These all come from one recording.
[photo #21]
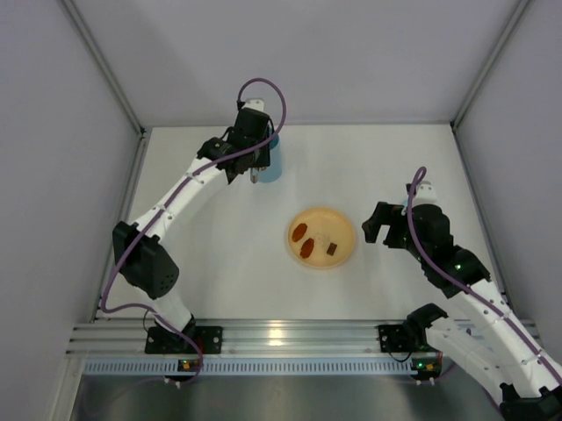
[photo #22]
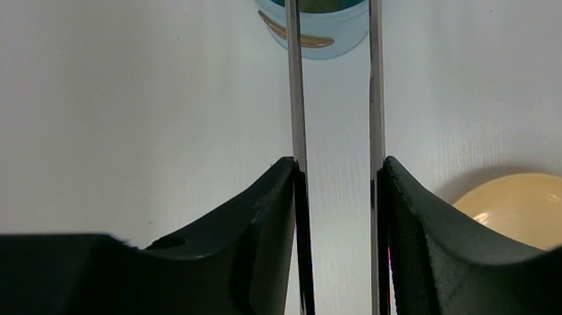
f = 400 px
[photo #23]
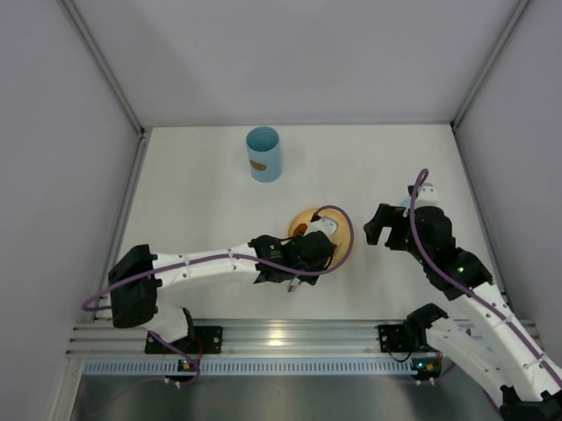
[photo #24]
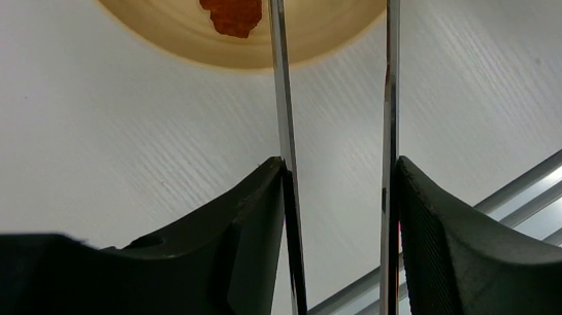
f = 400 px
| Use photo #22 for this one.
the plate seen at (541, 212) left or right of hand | Right. |
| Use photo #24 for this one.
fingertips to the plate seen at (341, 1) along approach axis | 111 mm. |
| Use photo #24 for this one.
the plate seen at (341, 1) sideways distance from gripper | Right 1 mm. |
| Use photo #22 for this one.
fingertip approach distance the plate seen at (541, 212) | 90 mm. |
